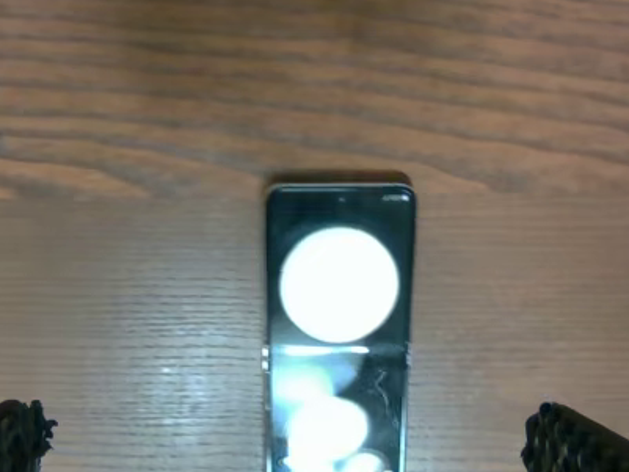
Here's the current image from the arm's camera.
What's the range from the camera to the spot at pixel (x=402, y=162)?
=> 241 mm
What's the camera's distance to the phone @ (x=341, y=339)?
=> 242 mm
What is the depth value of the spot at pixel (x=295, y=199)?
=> 230 mm
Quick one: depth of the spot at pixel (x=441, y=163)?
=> 243 mm
